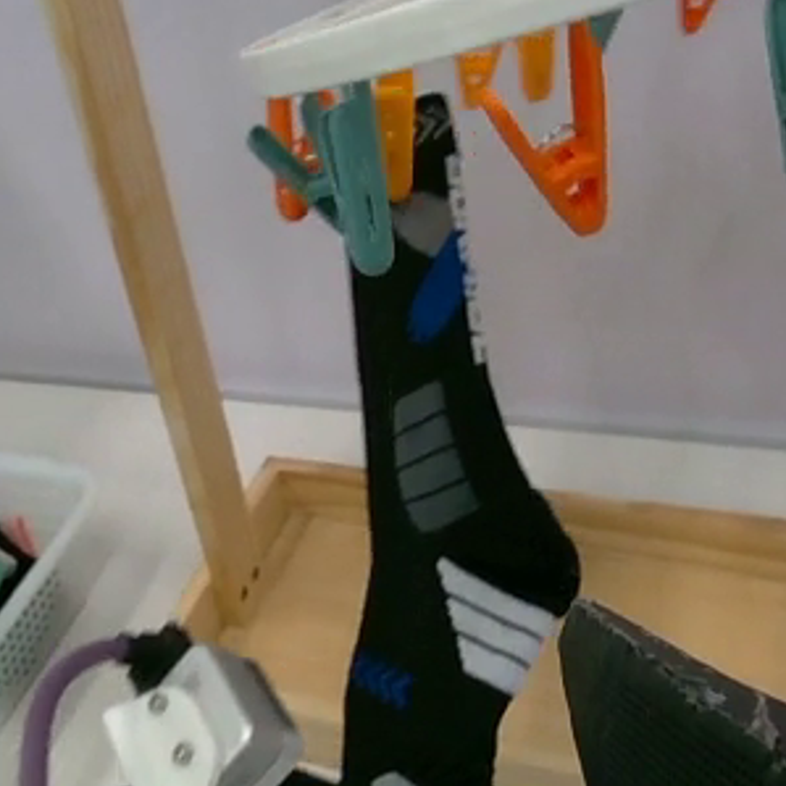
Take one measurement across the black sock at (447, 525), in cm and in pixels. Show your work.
Actual size ≈ 7.4 cm
Edges: (371, 524), (561, 528)
Size in the image = sqrt((561 - 371)^2 + (528 - 524)^2) = 190 px
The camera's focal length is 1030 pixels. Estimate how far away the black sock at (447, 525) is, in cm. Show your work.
Distance from the camera = focal length * actual size / size in the image = 1030 * 7.4 / 190 = 40.1 cm
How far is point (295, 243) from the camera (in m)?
0.904
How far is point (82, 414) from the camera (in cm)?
104.1
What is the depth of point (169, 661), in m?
0.309
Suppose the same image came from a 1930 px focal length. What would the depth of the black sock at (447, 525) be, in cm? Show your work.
Distance from the camera = focal length * actual size / size in the image = 1930 * 7.4 / 190 = 75.2 cm
